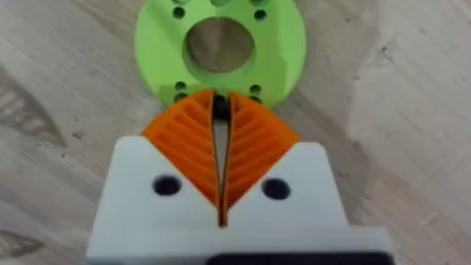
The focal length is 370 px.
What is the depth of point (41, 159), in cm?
25.5
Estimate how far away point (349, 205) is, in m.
0.248
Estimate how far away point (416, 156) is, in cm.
22.9
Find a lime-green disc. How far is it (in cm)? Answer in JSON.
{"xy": [279, 44], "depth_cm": 20.2}
